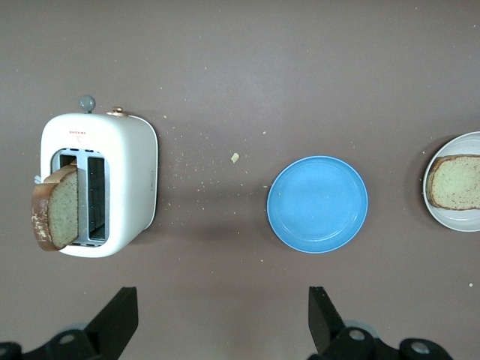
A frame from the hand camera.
Relative to the toaster, the gripper is on the right.
Direction to move the gripper sideways, toward the bread slice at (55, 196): left.
The vertical direction in the image that takes the gripper away from the toaster is down.
